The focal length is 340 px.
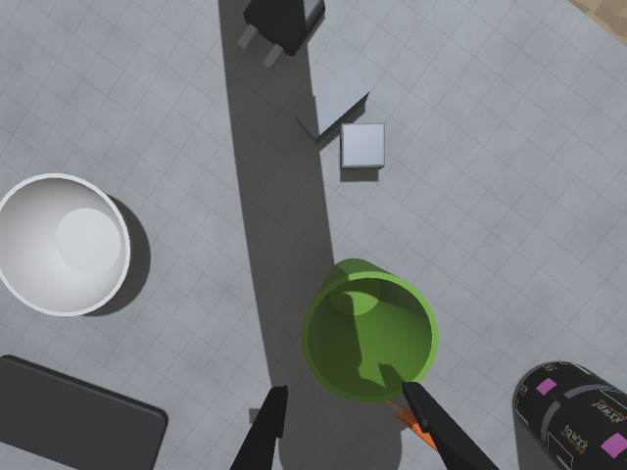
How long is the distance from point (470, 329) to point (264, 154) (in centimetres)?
20.4

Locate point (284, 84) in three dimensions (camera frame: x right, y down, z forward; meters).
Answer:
(-0.021, -0.108, 0.242)

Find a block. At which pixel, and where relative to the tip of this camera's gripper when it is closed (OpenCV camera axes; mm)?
[362, 146], offset (20, -116, 88)

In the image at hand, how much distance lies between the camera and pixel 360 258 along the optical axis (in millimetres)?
253

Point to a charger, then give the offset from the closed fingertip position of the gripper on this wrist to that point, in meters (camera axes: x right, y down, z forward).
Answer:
(280, 24), offset (-0.034, -0.199, 0.095)

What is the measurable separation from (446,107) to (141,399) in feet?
1.064

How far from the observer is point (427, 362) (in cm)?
16.2

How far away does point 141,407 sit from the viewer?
26.5cm

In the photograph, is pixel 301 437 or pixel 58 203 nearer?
pixel 58 203

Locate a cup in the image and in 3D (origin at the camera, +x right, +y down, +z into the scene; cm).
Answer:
(368, 333), at (3.7, 6.5, 22.4)

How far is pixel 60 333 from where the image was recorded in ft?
0.881

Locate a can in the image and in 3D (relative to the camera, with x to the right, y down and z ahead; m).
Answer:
(574,417), at (0.158, 0.111, 0.204)

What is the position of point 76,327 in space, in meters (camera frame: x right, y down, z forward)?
(-0.188, 0.074, 0.267)

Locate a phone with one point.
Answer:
[75, 420]

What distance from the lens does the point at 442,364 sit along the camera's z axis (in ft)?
0.848

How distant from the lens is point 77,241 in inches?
10.08

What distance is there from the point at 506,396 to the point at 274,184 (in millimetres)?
240

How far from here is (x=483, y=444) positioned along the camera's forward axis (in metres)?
0.264

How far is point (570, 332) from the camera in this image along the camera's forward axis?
0.252 meters

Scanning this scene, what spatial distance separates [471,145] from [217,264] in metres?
0.207

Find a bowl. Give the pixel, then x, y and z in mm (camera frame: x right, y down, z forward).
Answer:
(63, 245), at (-191, 8, 257)
